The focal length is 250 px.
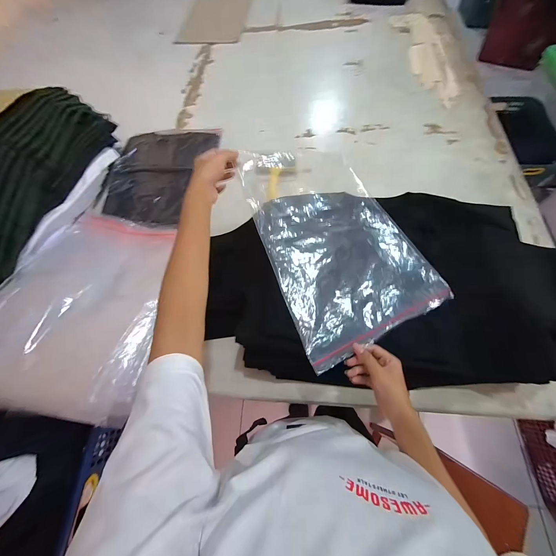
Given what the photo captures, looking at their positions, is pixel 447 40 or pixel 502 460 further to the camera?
pixel 502 460

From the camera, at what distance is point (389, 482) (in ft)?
0.781

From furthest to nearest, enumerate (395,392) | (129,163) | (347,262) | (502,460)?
(502,460)
(129,163)
(347,262)
(395,392)

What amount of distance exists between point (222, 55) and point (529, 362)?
137.3 centimetres

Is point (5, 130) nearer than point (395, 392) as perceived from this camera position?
No

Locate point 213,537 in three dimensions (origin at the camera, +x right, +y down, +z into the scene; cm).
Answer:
(-4.1, 16.7, 16.1)

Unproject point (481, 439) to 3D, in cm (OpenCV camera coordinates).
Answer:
(86.4, 68.8, 106.8)

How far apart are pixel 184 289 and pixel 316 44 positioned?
1225mm

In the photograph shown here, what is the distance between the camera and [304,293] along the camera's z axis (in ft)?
1.406

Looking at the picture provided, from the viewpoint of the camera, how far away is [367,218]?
0.517m

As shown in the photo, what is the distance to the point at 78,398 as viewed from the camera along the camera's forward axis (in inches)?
18.36

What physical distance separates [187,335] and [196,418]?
0.091 metres

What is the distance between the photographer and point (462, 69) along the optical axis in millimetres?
855

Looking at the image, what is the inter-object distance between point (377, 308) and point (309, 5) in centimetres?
136.8

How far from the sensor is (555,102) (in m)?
1.441

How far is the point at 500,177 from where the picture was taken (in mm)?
652

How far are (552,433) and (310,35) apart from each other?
176.1cm

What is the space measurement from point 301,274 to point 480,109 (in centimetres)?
82.8

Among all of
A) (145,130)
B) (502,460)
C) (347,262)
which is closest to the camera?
(347,262)

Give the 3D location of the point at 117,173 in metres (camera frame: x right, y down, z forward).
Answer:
(-0.458, -0.299, 0.719)

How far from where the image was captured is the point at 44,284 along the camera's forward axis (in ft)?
1.666

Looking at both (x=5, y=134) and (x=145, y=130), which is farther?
(x=145, y=130)

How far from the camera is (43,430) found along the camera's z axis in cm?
47.6
